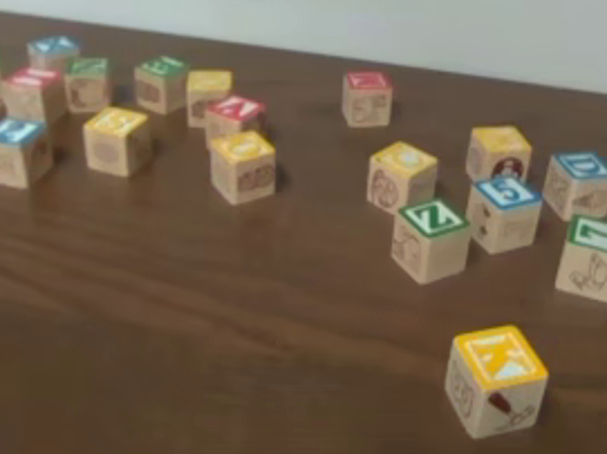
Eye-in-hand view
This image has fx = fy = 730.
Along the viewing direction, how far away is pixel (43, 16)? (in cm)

That's 68.3 cm.

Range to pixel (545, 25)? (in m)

It's 0.571 m away.

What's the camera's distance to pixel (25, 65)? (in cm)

Close to 59.1 cm.

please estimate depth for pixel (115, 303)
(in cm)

It's roughly 36.9 cm from the lens.

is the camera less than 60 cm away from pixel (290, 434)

Yes.

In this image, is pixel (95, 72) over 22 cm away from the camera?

Yes.

